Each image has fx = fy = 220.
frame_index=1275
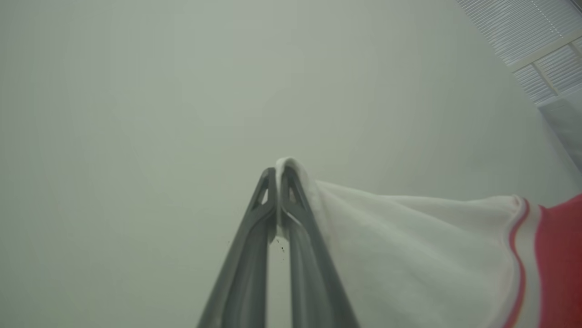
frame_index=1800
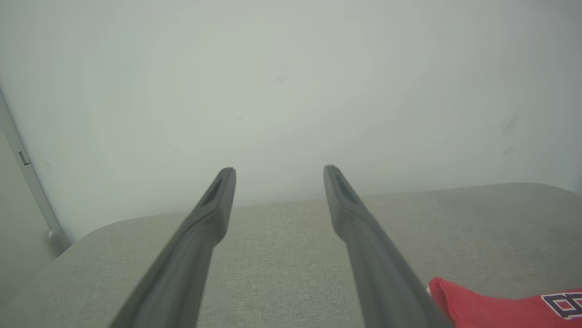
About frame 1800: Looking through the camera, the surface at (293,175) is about 64 centimetres away.
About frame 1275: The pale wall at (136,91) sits 47 centimetres from the camera.
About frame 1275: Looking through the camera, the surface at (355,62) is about 53 centimetres away.
